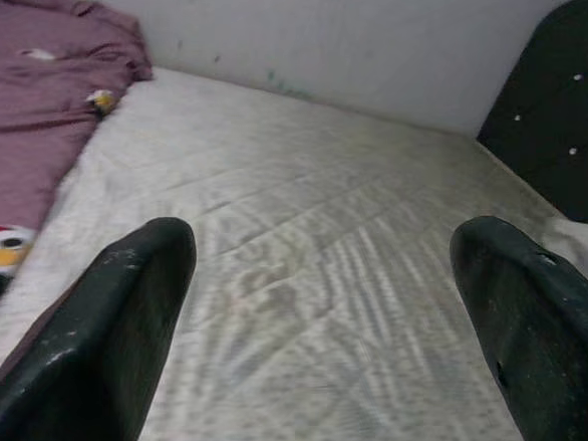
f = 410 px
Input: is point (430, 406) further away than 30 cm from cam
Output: Yes.
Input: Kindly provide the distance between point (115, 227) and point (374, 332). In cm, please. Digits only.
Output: 42.1
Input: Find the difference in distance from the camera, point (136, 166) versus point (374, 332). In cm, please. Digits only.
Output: 18.6
